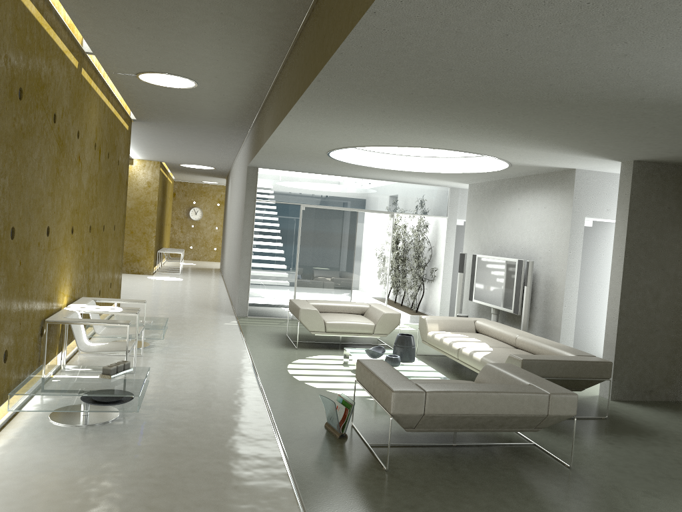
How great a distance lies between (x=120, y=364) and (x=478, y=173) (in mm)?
5980

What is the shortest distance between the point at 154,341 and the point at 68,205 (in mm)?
2560

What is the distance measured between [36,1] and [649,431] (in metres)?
6.44

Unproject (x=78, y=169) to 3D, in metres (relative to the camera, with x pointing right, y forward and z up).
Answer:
(-2.81, 6.32, 0.92)

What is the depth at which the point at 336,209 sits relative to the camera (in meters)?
10.9

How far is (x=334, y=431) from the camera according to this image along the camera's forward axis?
15.8 ft

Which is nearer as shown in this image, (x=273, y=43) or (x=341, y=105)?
(x=341, y=105)

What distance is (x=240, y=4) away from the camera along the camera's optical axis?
4.47 meters

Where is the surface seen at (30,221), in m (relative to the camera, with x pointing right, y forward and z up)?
(-2.46, 4.69, 0.28)

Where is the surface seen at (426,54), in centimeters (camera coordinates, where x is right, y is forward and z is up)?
(49, 340, 116)

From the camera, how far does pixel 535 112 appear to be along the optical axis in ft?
15.2

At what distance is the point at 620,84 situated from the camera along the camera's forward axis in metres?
3.69

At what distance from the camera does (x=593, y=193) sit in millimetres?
7652

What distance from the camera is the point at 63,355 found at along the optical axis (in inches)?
237

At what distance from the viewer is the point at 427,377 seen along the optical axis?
6232 millimetres

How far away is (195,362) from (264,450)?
2.81 m

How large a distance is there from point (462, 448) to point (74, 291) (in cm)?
448

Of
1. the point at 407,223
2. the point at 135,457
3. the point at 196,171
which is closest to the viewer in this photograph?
the point at 135,457

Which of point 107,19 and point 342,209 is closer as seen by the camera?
point 107,19

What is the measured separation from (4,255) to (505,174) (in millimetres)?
6769

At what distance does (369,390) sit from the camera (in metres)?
4.65

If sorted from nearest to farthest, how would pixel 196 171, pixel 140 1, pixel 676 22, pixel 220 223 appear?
pixel 676 22, pixel 140 1, pixel 196 171, pixel 220 223
